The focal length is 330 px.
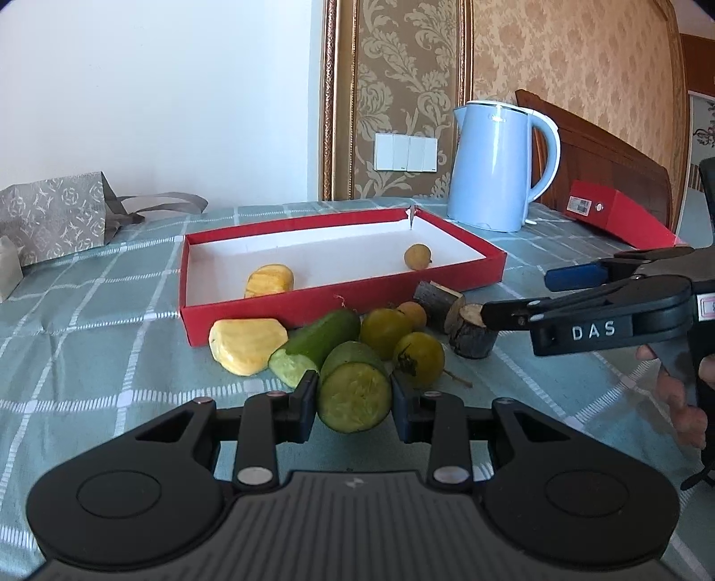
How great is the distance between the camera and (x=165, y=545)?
37mm

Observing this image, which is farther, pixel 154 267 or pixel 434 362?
pixel 154 267

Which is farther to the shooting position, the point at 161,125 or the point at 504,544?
the point at 161,125

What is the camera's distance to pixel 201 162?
673mm

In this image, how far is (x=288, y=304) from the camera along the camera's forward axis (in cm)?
23.7

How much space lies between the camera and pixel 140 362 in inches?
8.00

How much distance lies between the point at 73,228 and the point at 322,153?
516mm

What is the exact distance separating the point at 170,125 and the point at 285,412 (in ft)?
2.529

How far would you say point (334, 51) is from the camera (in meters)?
0.571

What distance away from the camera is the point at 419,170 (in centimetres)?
78.6

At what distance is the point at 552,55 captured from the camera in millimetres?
807

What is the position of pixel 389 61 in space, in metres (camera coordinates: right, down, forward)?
(0.082, -0.547, 0.631)

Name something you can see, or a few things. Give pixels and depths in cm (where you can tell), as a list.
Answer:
- longan (416, 256): 34.8 cm
- blue kettle (495, 167): 50.9 cm
- red tray (338, 301)
- grey paper bag (54, 219)
- red box (621, 219): 54.6 cm

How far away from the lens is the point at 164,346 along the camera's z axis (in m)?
0.223

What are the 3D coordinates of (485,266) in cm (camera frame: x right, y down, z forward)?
(13.0, -3.1, 31.4)

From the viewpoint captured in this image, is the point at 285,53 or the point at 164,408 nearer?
the point at 164,408

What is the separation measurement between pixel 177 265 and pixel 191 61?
0.555 meters

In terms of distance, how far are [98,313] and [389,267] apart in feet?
1.017
